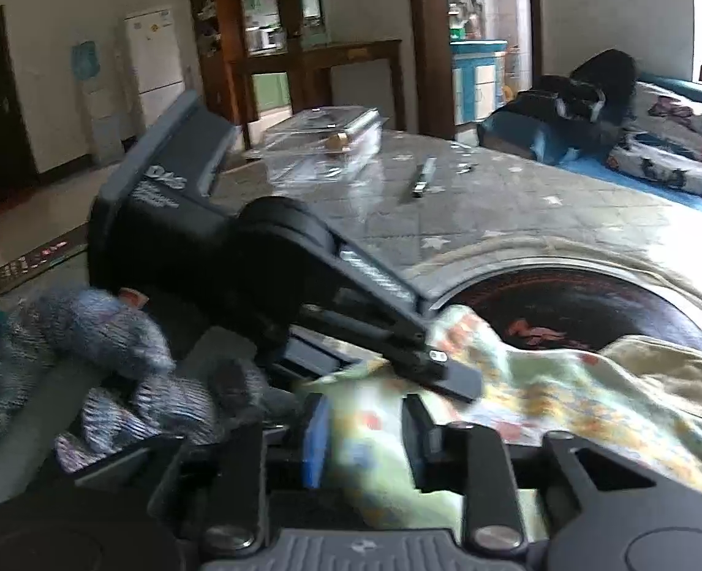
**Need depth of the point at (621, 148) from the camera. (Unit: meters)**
1.461 meters.

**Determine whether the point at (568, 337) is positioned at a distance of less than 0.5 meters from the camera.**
Yes.

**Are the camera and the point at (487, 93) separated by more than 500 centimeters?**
No.

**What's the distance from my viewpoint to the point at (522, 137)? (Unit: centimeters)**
134.9 centimeters.

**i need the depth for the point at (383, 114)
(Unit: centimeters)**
288.9 centimeters.

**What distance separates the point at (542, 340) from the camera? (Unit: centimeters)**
28.5 centimeters.

